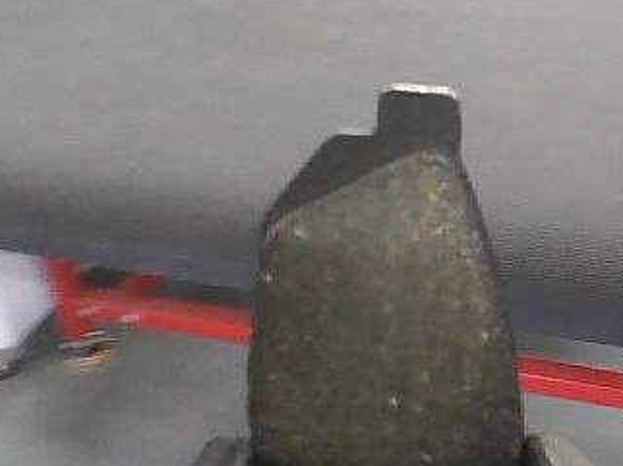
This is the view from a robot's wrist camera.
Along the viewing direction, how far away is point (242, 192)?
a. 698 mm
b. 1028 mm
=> a.
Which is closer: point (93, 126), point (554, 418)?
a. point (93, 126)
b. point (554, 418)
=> a.
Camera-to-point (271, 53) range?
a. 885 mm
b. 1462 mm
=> a.
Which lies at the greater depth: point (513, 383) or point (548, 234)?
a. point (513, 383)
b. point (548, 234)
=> b.
